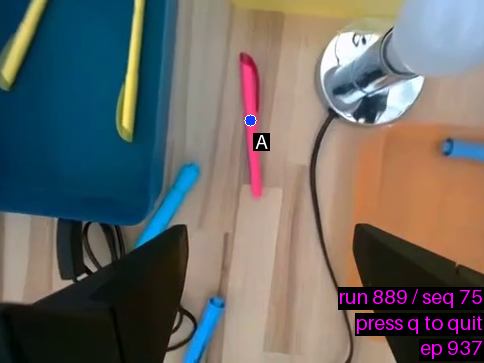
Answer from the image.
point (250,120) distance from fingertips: 21.8 cm
